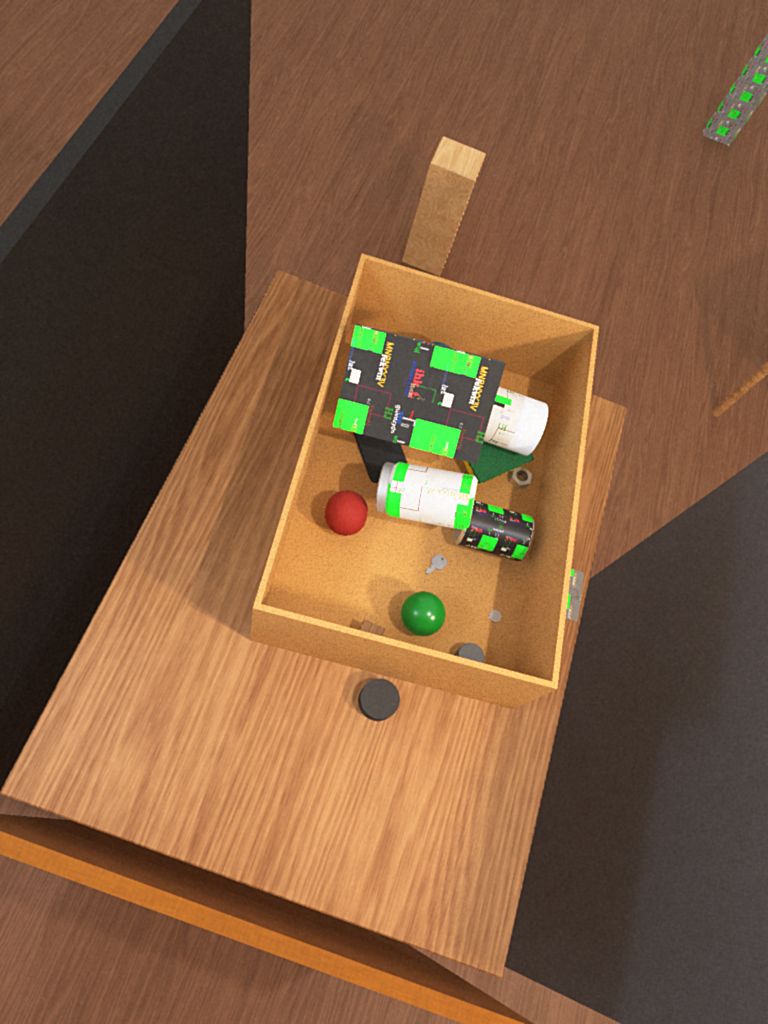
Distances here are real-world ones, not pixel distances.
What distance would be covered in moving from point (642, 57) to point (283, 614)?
3.304 metres

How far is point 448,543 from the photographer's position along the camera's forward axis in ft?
3.896

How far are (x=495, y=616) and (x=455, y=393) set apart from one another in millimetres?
349

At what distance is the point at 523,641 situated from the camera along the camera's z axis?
3.656 feet

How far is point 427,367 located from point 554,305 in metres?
1.625

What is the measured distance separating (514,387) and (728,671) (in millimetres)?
598

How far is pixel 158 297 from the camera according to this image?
39.96 inches

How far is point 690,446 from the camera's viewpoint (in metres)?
2.403

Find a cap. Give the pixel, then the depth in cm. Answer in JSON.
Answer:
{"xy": [379, 699], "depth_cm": 105.0}

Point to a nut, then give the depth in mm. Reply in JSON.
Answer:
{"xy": [524, 474], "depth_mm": 1254}

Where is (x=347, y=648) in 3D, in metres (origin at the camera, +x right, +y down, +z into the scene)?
(-0.049, 0.183, 0.994)

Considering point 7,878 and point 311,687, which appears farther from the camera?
point 7,878

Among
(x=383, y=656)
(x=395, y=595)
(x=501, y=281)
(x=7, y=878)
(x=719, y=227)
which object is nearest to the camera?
(x=383, y=656)

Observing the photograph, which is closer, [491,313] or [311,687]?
[311,687]

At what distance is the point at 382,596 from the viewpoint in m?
1.132

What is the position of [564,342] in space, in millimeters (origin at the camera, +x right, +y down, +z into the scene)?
(303, -284, 1245)

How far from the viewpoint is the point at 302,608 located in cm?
110.2

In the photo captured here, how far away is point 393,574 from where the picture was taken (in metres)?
1.149

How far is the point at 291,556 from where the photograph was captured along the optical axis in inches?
44.51
